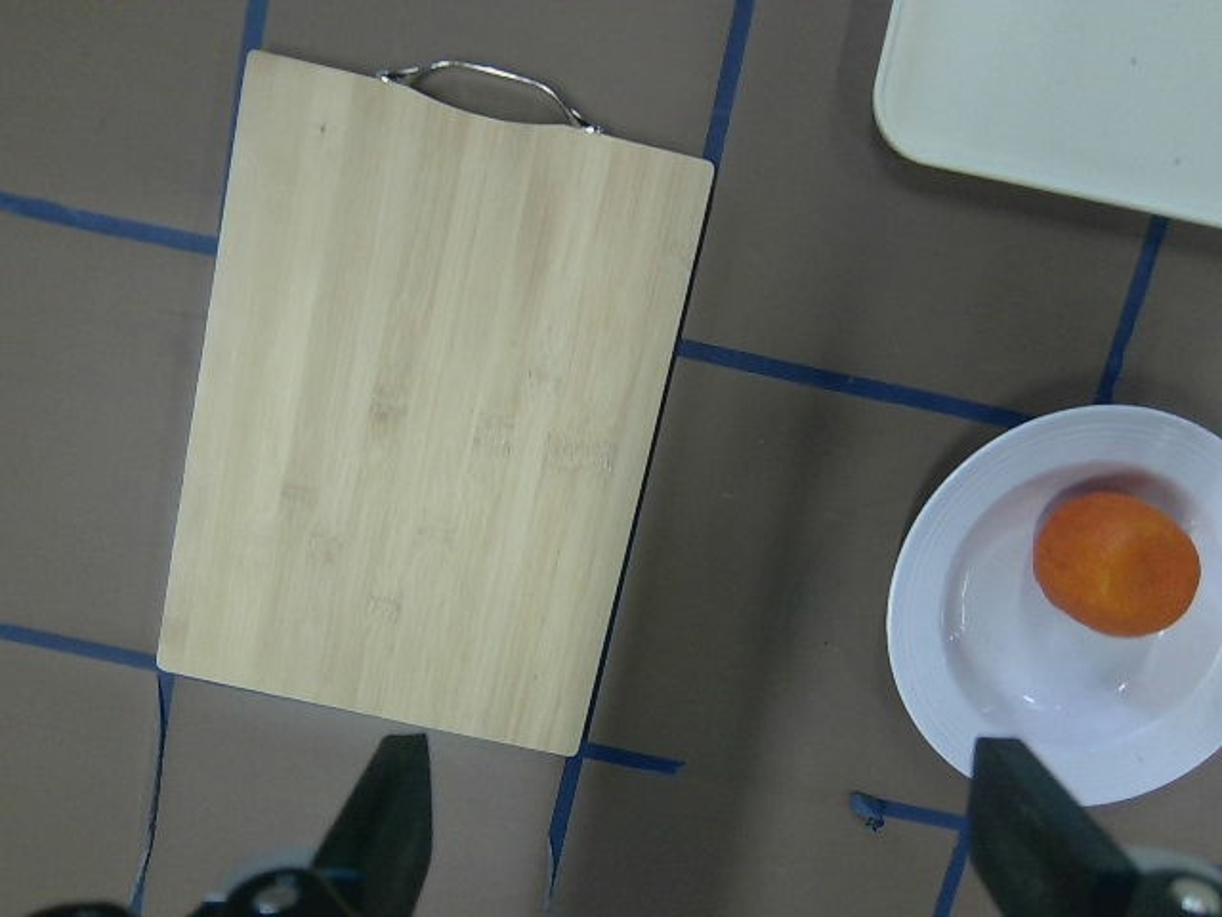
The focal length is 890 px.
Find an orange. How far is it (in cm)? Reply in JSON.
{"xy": [1117, 564], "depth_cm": 43.6}
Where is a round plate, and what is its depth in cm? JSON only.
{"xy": [1117, 711], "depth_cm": 50.9}
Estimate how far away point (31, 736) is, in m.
0.517
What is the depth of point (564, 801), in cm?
52.6
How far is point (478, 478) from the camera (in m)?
0.479
